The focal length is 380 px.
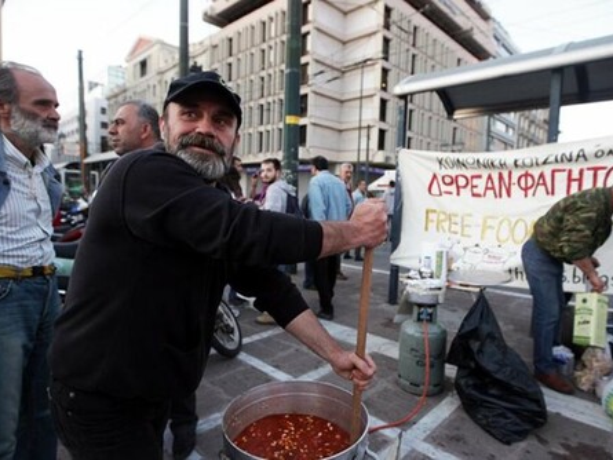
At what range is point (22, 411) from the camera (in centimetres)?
200

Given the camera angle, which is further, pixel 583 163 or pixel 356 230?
pixel 583 163

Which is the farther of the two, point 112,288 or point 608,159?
point 608,159

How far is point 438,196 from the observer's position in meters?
5.29

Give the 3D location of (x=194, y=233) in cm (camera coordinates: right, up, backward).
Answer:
(-31, -1, -108)

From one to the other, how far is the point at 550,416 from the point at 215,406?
8.82 ft

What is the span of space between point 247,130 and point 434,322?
37157 millimetres

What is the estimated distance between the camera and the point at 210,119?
1.39 meters

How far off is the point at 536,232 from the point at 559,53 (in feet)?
7.32

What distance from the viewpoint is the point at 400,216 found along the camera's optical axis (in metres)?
5.59

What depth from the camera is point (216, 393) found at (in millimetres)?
3286

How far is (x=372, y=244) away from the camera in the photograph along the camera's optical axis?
1.31 metres

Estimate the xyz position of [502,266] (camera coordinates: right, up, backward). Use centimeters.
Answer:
(250, -46, -470)

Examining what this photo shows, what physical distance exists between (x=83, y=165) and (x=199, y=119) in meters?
21.0

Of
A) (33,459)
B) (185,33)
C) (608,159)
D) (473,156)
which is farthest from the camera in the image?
(185,33)

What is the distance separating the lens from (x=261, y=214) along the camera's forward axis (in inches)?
44.4

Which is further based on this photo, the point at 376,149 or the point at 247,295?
the point at 376,149

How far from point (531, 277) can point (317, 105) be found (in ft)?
108

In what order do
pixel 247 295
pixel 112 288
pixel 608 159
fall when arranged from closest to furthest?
pixel 112 288 → pixel 247 295 → pixel 608 159

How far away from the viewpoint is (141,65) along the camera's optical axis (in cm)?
5677

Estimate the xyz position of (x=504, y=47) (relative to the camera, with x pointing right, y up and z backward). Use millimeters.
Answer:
(34436, 31622, -63803)

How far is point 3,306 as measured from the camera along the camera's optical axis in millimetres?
1730

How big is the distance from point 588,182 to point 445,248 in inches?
70.0
